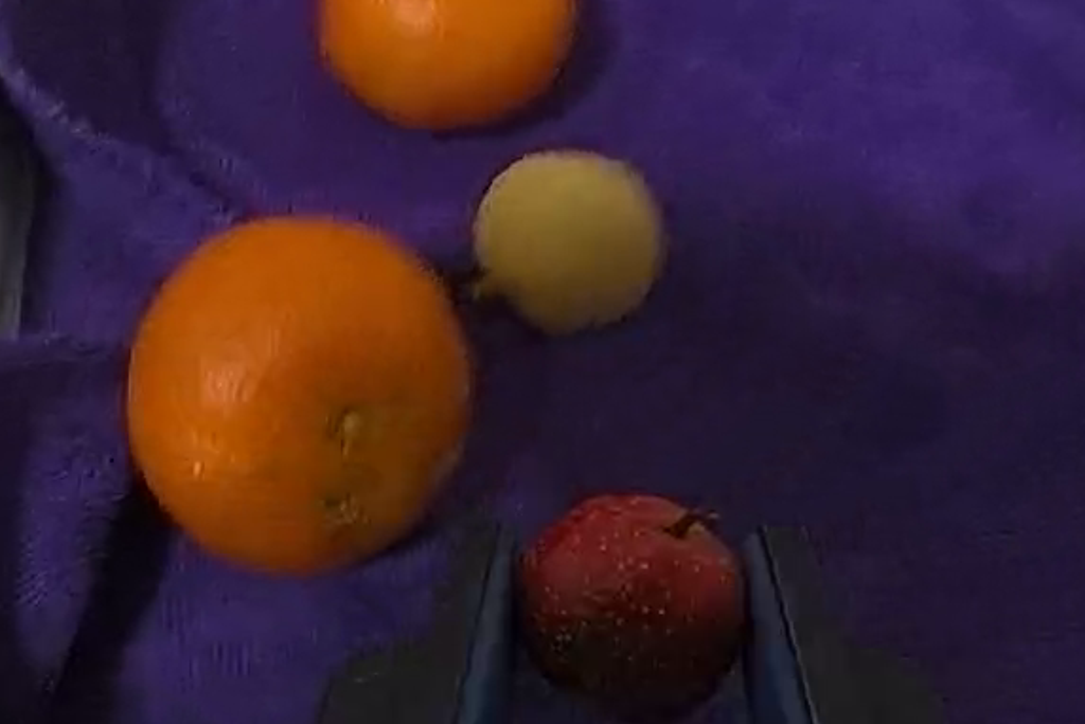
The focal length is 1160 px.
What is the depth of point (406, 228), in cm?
17.0
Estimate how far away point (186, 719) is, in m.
0.125
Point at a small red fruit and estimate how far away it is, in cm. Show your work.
Position in the image: (637, 601)
Opposite edges: (583, 701), (681, 505)
Apparent span = √((681 − 583)² + (701 − 505)²) = 219 px
Actual span ≈ 2.3 cm
Distance = focal length × actual span / apparent span = 1160 × 2.3 / 219 = 12.2 cm
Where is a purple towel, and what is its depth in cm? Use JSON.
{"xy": [930, 10], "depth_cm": 23.1}
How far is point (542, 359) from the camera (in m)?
0.164
